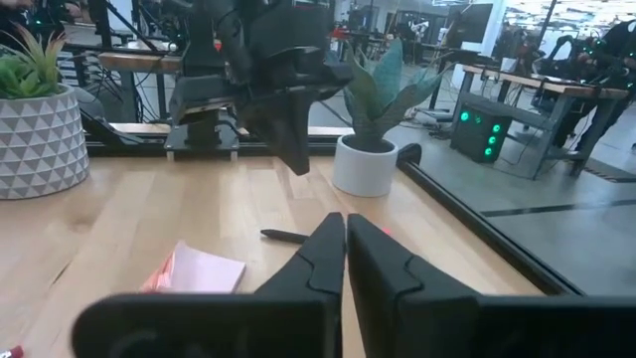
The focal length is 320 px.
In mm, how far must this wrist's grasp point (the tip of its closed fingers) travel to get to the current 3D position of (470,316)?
69

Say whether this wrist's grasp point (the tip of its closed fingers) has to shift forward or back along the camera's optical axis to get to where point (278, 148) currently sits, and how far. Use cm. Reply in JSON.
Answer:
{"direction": "forward", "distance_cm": 19.7}

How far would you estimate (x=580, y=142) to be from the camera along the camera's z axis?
313.9cm

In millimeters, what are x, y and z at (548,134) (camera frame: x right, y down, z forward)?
(2090, -382, 2893)

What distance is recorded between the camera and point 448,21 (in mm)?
3785

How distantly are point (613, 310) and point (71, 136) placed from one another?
53.1 cm

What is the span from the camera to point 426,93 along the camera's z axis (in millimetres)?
467

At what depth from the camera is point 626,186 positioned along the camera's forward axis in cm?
299.1

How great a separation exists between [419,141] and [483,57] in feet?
4.00

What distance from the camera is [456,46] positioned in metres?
3.81

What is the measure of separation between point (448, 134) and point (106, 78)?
3.58 m

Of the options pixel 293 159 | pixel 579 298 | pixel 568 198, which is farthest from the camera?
pixel 568 198

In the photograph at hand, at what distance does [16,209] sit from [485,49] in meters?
4.34

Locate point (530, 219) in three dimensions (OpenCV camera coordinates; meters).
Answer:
(1.518, 0.300, 2.280)

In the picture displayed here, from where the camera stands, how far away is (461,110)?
348.8cm

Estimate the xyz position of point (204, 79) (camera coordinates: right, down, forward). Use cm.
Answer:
(-9.1, -7.9, 26.1)

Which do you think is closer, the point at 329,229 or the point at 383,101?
the point at 329,229

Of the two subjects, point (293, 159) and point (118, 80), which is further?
point (118, 80)

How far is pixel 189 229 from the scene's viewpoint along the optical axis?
15.18 inches

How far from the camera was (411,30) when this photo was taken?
174.52 inches

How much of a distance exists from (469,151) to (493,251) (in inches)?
129.13

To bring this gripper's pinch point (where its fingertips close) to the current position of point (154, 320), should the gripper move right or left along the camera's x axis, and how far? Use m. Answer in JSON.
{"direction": "left", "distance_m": 0.028}

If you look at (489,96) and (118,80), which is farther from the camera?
(489,96)

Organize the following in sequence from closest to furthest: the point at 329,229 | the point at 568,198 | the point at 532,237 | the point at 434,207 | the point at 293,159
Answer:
the point at 329,229, the point at 293,159, the point at 434,207, the point at 532,237, the point at 568,198

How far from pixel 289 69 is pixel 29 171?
0.35 meters

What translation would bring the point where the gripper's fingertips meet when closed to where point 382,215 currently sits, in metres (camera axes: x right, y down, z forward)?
(0.083, 0.036, 0.352)

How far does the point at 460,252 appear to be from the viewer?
40.0cm
